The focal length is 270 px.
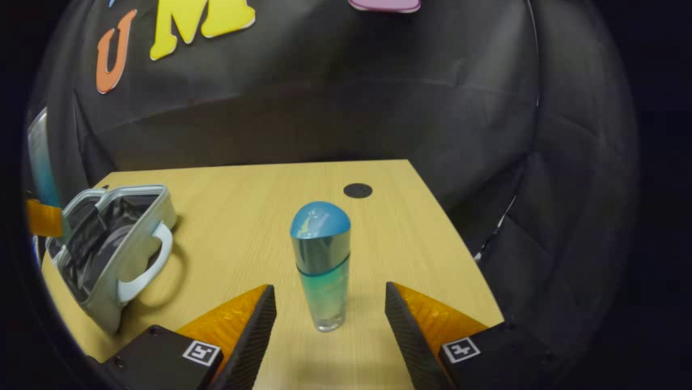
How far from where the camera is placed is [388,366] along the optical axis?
0.20 metres

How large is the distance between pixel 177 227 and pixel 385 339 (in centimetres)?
38.9

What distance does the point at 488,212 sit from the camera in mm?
832

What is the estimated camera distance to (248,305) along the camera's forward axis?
11.4cm

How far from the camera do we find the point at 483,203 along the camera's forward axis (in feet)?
2.64

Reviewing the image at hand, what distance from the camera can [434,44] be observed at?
52.2 centimetres

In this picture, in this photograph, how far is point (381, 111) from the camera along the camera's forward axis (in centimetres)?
62.0

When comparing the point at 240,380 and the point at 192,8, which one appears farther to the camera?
the point at 192,8

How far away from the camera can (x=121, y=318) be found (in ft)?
0.69

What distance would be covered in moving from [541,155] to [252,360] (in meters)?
0.89

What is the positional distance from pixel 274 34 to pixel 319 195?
1.415 feet

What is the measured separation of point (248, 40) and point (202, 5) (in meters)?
0.20

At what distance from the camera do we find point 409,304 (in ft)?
0.38

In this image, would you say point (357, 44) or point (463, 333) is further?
point (357, 44)

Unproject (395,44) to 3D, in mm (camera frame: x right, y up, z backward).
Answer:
(123, 395, -522)

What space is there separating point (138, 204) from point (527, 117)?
1.01 meters

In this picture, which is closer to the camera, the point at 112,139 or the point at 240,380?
the point at 240,380

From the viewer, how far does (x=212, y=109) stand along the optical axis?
0.59 meters

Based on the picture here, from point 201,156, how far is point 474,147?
2.516 feet

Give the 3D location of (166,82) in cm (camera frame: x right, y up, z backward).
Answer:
(-47.2, 34.5, -53.1)

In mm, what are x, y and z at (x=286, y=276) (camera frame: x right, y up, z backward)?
(-72, -116, -314)
